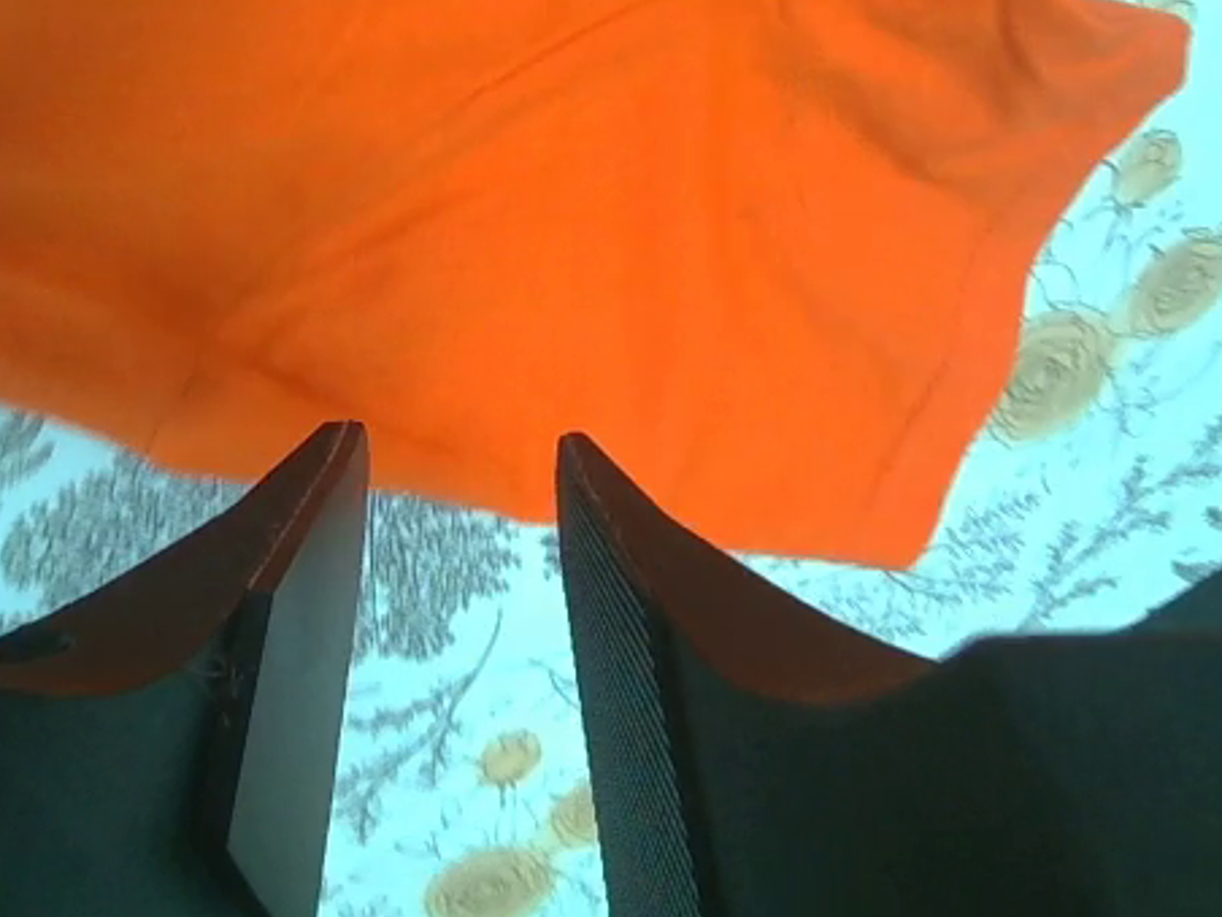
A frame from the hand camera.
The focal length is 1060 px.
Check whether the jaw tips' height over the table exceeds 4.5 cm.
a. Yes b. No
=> a.
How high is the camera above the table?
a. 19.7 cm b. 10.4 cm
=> a.
